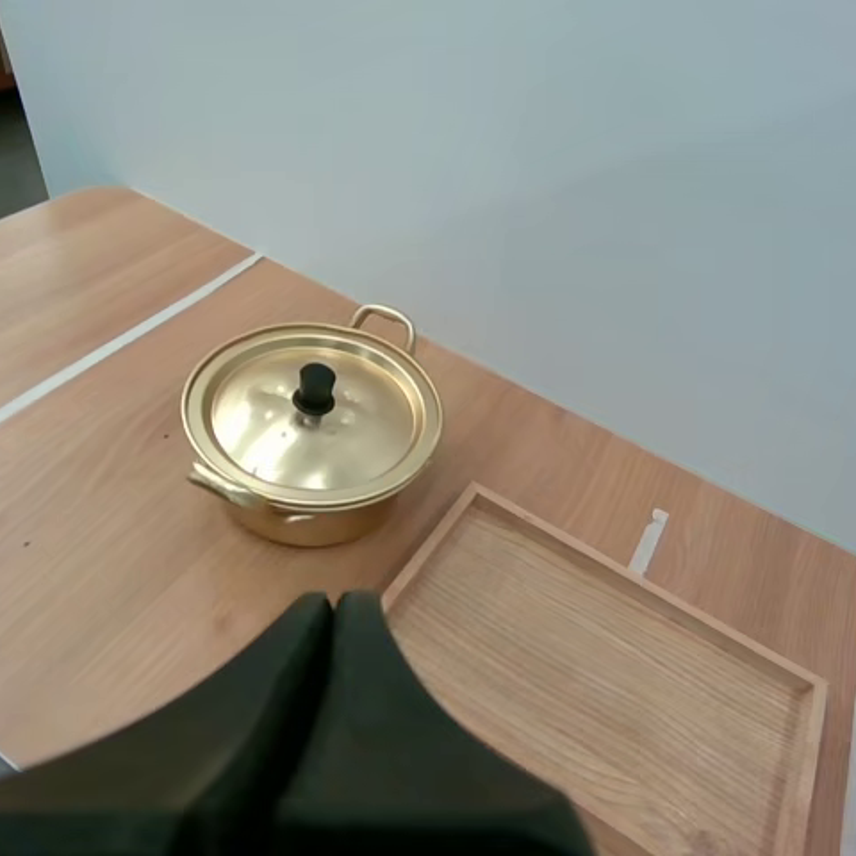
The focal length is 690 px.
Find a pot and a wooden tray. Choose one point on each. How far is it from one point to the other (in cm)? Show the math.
Pot: pixel (309, 448), depth ≈ 42.7 cm
Wooden tray: pixel (609, 662), depth ≈ 43.0 cm
Difference in the image plane ≈ 22.9 cm
Depth difference = 43.0 - 42.7 = 0.3 cm
Straight-line distance = √(difference in the image plane² + depth difference²) = √(22.9² + 0.3²) = 22.9 cm
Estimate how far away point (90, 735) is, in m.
0.36
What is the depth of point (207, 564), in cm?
44.4
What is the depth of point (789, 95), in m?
0.39
